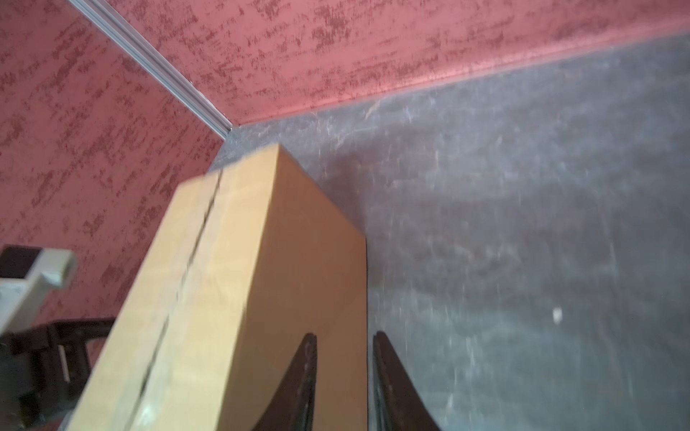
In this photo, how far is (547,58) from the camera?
297mm

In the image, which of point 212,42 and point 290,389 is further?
point 212,42

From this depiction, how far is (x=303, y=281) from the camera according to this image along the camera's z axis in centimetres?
17.5

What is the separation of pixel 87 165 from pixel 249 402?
603mm

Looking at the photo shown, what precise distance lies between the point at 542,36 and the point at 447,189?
8.88 inches

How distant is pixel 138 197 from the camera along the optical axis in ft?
1.801

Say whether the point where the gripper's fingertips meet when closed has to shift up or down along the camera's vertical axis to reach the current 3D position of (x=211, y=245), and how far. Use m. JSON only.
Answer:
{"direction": "up", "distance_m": 0.028}

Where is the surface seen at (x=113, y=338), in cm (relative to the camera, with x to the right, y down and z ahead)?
(-15.8, 8.4, 16.8)

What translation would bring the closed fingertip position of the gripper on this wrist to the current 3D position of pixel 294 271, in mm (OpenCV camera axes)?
(-31, -10, 74)

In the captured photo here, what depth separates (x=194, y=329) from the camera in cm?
13.3

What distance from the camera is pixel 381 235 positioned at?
0.295m

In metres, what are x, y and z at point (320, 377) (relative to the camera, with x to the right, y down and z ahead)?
(-0.014, 0.110, 0.169)

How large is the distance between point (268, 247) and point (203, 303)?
4.6 cm

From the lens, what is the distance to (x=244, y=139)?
59.0 cm

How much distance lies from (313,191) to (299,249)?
0.172 feet

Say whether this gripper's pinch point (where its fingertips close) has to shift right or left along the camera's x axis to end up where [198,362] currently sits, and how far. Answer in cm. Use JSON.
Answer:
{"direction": "left", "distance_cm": 7.0}

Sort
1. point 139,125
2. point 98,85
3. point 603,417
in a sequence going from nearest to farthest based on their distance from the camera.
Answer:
point 603,417
point 98,85
point 139,125

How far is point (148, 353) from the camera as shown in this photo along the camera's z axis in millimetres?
140

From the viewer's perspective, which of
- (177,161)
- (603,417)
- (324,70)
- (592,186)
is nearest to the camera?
(603,417)

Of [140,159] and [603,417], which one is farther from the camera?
[140,159]

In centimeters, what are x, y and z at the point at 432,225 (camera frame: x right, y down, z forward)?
(10.2, 1.7, 27.0)

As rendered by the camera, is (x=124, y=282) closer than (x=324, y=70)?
No

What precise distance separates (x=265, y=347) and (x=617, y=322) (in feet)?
0.794

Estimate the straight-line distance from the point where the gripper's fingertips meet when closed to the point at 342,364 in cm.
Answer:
12.6

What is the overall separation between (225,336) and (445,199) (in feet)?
0.803

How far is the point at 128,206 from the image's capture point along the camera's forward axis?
53.4cm

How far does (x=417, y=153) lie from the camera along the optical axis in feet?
1.065
